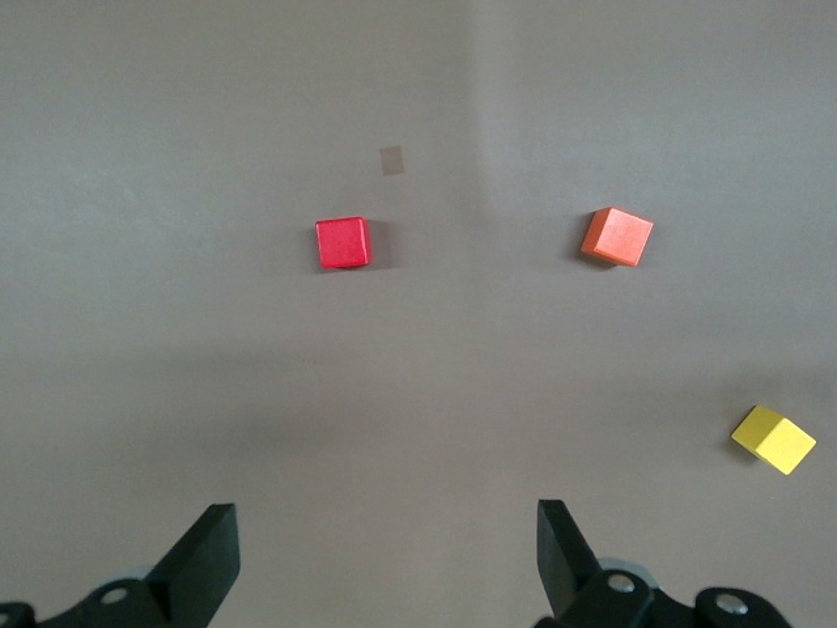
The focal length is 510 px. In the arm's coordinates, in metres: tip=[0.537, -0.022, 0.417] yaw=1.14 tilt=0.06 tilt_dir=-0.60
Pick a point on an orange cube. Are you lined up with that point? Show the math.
Orange cube: pixel (616, 236)
Going straight down, the gripper lands at: (417, 321)
Gap right in the picture ≈ 0.211 m
Gap up in the picture ≈ 0.092 m
Picture right, in the arm's axes = (cos(yaw), sin(yaw)) = (cos(1.14), sin(1.14)) = (0.418, 0.909)
Picture up, in the arm's axes = (-sin(yaw), cos(yaw)) = (-0.909, 0.418)
Move = gap right × picture right + gap up × picture up = 0.211 × (0.418, 0.909) + 0.092 × (-0.909, 0.418) = (0.005, 0.230) m
New position = tip + move = (0.537, -0.022) + (0.005, 0.230) = (0.542, 0.208) m
Distance to move = √(0.005² + 0.230²) = 0.230 m
Lined up (within 0.02 m)? 0.230 ≥ 0.02, so no
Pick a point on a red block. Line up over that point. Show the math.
Red block: pixel (341, 242)
Going straight down, the gripper lands at: (417, 321)
Gap right in the picture ≈ -0.075 m
Gap up in the picture ≈ 0.091 m
Picture right, in the arm's axes = (cos(yaw), sin(yaw)) = (cos(1.14), sin(1.14)) = (0.418, 0.909)
Picture up, in the arm's axes = (-sin(yaw), cos(yaw)) = (-0.909, 0.418)
Move = gap right × picture right + gap up × picture up = -0.075 × (0.418, 0.909) + 0.091 × (-0.909, 0.418) = (-0.114, -0.030) m
New position = tip + move = (0.537, -0.022) + (-0.114, -0.030) = (0.423, -0.052) m
Distance to move = √((-0.114)² + (-0.030)²) = 0.118 m
Lined up to begin with (within 0.02 m)? 0.118 ≥ 0.02, so no
